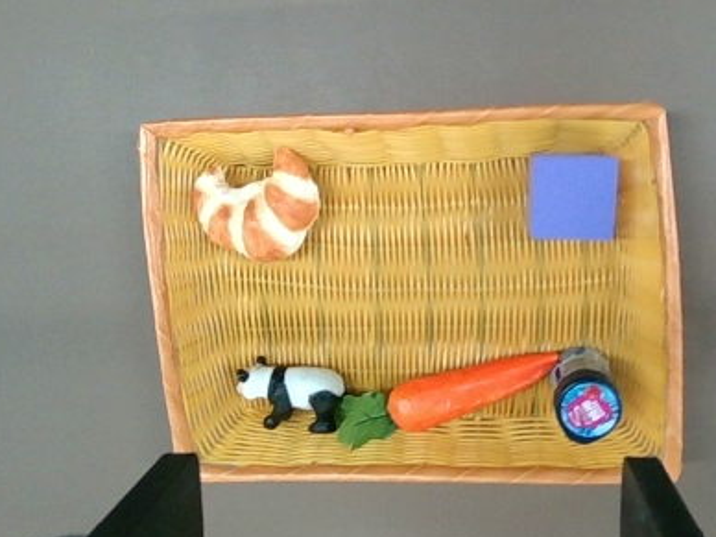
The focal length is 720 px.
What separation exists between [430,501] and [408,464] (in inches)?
3.13

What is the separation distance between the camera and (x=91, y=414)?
0.677 m

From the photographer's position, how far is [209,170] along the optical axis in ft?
1.930

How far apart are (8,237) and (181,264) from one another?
17.9 cm

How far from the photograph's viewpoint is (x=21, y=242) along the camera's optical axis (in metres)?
0.666

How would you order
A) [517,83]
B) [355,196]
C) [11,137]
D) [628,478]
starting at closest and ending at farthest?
[628,478], [517,83], [355,196], [11,137]

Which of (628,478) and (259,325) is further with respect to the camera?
(259,325)

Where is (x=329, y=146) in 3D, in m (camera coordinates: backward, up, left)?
(-0.563, 0.095, 0.021)

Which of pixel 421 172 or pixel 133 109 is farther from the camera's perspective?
pixel 133 109

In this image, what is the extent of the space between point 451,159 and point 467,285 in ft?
0.341

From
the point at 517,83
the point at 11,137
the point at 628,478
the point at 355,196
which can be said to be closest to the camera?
the point at 628,478

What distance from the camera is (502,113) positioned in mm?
502

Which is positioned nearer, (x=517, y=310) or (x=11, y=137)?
(x=517, y=310)

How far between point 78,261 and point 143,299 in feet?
0.217

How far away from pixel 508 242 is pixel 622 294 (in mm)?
101

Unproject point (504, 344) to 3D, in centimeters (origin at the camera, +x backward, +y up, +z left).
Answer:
(-58.5, -6.2, -12.2)

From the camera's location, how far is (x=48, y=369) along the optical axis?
67.9cm

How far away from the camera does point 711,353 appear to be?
21.91 inches

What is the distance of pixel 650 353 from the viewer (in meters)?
0.525

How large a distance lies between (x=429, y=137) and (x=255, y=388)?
9.84 inches

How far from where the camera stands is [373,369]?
2.015ft

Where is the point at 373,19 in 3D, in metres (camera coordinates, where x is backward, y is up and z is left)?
(-0.575, 0.203, -0.013)

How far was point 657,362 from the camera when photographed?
51.4 centimetres
